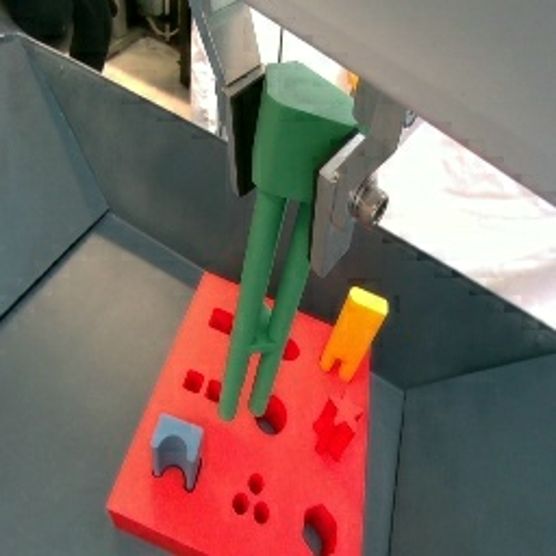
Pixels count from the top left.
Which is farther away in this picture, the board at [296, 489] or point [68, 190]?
Point [68, 190]
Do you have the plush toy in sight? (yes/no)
No
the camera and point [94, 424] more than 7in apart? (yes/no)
Yes
